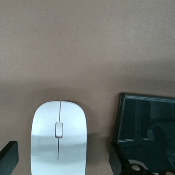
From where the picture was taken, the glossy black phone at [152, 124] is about 16 centimeters away.
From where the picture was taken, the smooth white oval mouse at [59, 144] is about 15 centimeters away.
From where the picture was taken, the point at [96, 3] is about 16 centimeters away.
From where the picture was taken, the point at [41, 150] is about 15 centimeters away.
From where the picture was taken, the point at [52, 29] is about 16 centimeters away.
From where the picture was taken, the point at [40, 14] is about 15 centimeters away.
